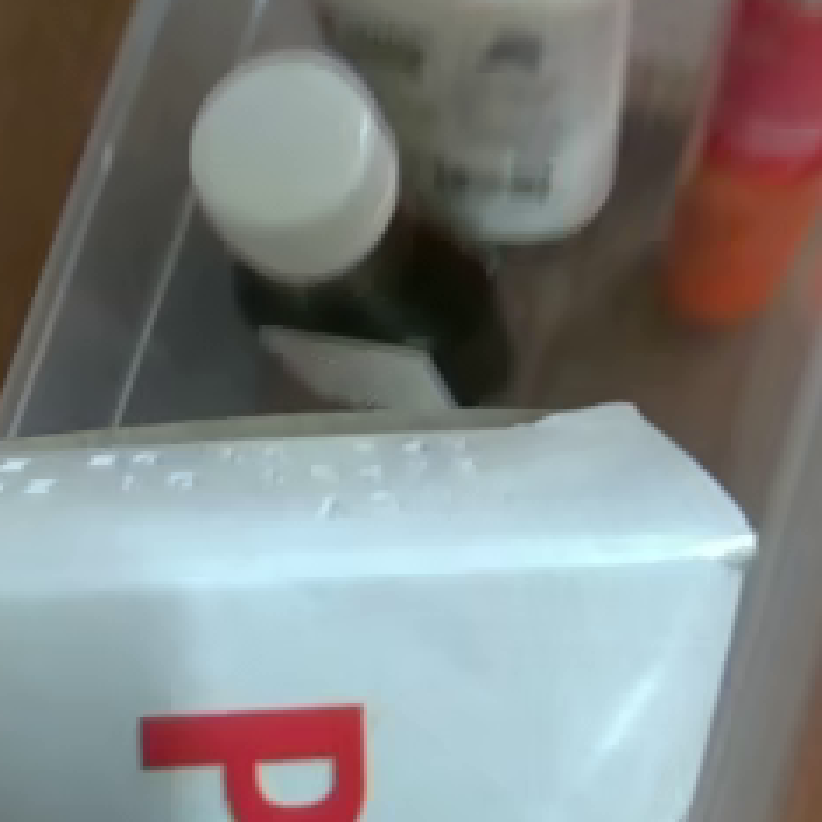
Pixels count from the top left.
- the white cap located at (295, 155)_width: 3 centimetres.
